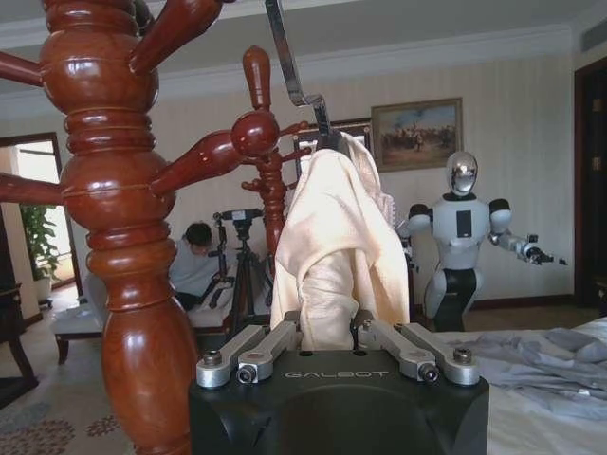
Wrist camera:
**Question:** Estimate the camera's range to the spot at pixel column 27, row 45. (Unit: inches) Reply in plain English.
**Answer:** The camera sees the spot at pixel column 27, row 45 at a depth of 101.1 inches.

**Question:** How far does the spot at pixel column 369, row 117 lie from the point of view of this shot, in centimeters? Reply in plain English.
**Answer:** The camera is separated from the spot at pixel column 369, row 117 by 341.1 centimeters.

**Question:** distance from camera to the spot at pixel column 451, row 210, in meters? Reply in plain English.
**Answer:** In camera coordinates, the spot at pixel column 451, row 210 has a depth of 1.912 meters.

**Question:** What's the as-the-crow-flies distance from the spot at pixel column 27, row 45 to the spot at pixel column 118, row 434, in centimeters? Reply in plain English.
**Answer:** The Euclidean distance from the spot at pixel column 27, row 45 to the spot at pixel column 118, row 434 measures 264.8 centimeters.

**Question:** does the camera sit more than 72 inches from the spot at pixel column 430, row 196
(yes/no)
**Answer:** yes

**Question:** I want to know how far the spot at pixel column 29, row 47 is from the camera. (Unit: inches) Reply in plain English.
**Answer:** The estimated depth of the spot at pixel column 29, row 47 from the camera is 103.1 inches.

